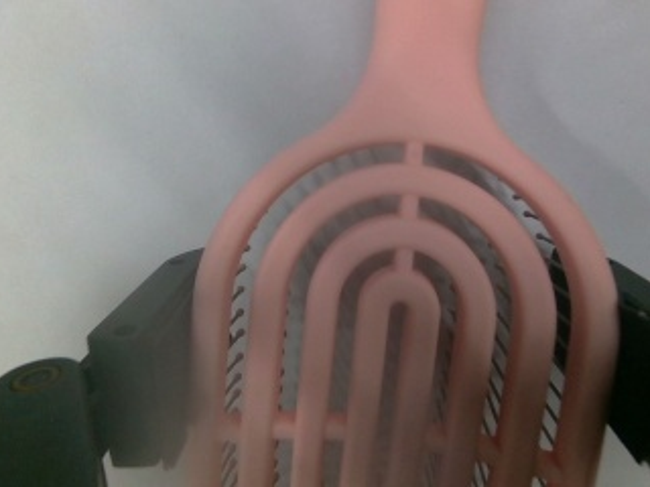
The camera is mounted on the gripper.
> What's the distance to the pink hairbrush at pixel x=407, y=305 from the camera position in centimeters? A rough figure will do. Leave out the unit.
7
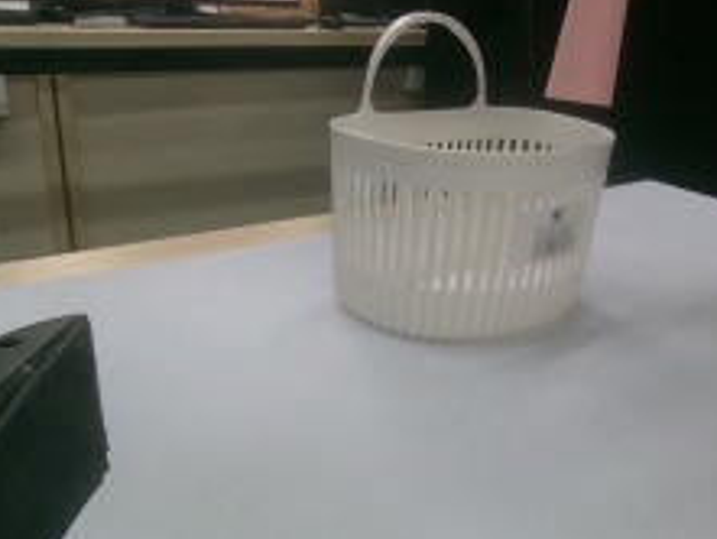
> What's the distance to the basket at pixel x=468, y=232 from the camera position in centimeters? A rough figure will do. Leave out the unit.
33
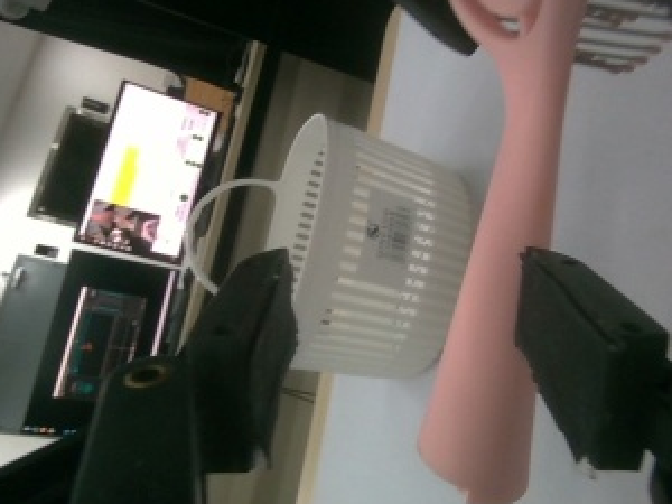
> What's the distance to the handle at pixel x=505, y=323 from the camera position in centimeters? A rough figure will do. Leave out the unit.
10
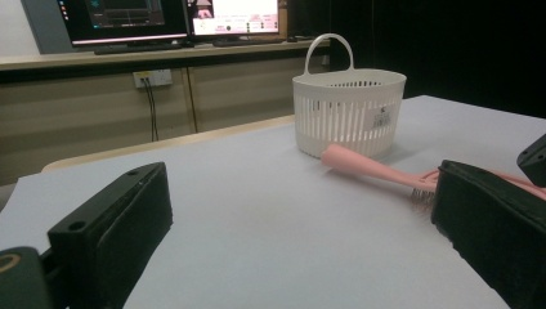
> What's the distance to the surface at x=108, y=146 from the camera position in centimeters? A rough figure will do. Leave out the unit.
137
